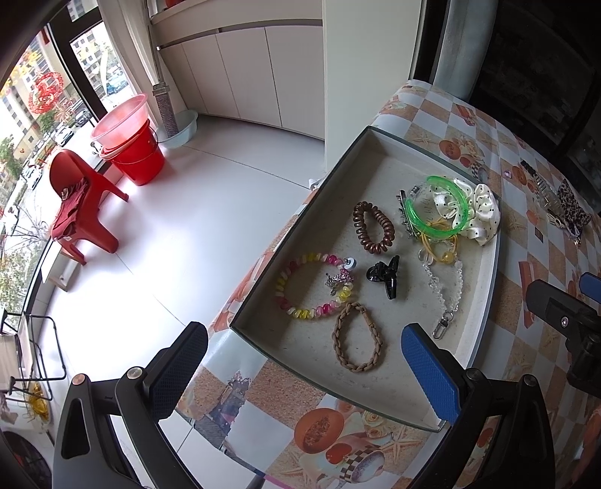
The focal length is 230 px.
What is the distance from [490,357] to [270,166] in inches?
42.90

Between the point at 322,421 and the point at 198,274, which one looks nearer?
the point at 322,421

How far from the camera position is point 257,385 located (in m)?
0.194

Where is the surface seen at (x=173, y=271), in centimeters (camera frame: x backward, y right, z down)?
(-87.9, -55.6, 6.2)

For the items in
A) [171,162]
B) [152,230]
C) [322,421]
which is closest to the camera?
[322,421]

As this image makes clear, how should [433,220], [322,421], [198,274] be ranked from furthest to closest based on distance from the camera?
[198,274] → [433,220] → [322,421]

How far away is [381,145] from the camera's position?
281 millimetres

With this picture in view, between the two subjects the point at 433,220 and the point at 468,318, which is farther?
the point at 433,220

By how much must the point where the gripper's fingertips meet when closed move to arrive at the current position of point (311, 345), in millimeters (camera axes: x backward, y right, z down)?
(-71, 7, 46)

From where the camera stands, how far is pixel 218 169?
1.079 m

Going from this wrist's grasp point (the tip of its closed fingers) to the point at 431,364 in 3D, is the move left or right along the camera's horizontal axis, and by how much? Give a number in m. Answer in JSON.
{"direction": "right", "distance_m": 0.050}

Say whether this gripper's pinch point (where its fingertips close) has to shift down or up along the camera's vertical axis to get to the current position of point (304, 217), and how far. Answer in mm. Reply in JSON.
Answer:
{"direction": "up", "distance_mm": 73}

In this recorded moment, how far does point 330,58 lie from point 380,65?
154 mm

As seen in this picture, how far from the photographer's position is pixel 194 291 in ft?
2.768

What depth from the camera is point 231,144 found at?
1138 mm

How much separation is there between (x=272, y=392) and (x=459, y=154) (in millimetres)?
430

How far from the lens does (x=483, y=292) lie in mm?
193

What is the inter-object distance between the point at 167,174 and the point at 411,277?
1.359 metres

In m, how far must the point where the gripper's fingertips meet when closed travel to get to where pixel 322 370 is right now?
0.094

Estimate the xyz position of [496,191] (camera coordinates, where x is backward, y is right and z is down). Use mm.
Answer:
(-267, 312, -107)

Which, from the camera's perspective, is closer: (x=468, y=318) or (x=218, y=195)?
(x=468, y=318)

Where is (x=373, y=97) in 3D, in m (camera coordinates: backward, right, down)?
(-0.555, 0.210, -0.478)

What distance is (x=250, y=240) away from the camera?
912mm

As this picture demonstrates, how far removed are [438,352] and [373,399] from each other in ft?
0.457

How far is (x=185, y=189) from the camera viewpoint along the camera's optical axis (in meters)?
1.052

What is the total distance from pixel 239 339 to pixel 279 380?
5.5cm

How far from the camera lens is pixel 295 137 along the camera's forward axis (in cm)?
110.5
